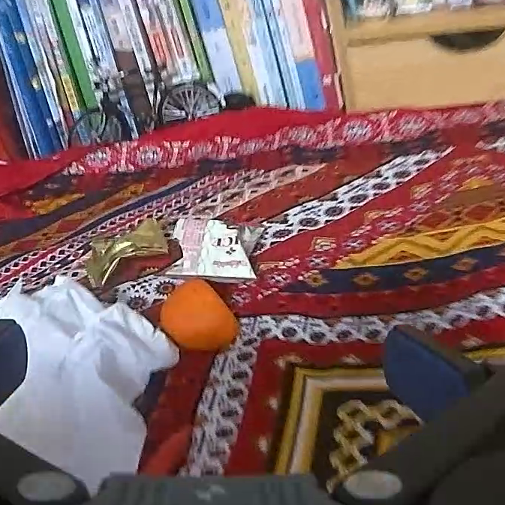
- the orange peel at [199, 315] physical width: 5.1 centimeters.
- Distance (the orange peel at [199, 315], the patterned red cloth at [479, 223]): 19.9 centimeters.
